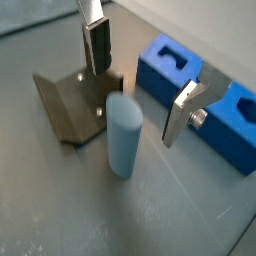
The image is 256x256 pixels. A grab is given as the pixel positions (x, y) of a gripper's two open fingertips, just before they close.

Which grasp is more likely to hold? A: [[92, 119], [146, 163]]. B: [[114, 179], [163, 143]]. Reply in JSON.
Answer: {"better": "A", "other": "slips"}

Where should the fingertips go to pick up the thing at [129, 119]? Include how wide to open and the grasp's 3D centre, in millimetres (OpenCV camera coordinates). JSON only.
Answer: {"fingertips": [[97, 118], [148, 149]], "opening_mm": 67, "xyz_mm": [-4, 5, 184]}

